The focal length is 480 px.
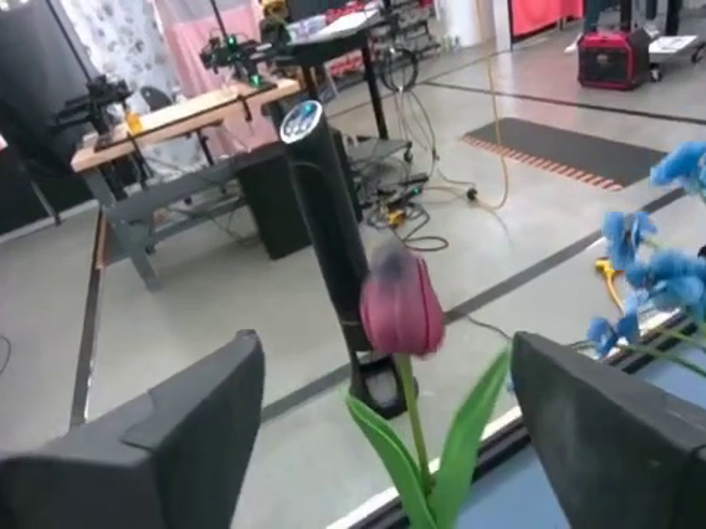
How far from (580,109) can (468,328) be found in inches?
97.80

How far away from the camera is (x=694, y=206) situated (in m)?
2.168

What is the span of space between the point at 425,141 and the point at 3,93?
280.9 centimetres

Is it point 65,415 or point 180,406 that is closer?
point 180,406

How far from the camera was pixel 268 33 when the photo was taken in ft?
10.530

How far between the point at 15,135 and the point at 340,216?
9.385ft

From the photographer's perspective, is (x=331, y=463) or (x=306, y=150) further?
(x=331, y=463)

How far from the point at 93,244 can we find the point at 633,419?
13.920 feet

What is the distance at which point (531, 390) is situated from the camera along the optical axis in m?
0.096

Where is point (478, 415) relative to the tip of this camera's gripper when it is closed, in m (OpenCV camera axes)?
(0.044, 0.044, 0.091)

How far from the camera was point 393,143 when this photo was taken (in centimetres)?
363.6

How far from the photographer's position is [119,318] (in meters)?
2.648

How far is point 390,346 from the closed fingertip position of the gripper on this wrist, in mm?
84

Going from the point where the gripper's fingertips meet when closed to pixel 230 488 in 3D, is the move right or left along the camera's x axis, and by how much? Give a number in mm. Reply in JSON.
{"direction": "left", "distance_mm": 30}

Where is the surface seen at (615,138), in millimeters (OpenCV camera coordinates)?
(1634, -784, 2975)

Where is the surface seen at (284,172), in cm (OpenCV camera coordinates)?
(-37.5, -50.2, 260.2)

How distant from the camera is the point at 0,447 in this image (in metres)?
1.959

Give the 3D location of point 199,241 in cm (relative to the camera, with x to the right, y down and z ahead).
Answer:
(-106.2, -15.7, 327.1)

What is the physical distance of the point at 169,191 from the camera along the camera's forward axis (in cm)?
271.2

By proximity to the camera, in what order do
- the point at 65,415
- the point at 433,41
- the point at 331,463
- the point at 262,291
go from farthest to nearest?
the point at 433,41
the point at 262,291
the point at 65,415
the point at 331,463

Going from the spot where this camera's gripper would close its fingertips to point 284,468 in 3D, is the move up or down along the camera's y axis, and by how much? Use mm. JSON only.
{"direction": "down", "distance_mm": 648}

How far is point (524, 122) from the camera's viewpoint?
361.5 centimetres

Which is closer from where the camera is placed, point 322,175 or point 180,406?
point 180,406

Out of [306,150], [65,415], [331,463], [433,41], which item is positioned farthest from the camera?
[433,41]

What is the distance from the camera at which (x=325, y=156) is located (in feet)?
4.006

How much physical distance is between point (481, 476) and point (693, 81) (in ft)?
13.355

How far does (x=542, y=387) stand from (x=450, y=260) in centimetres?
228.9
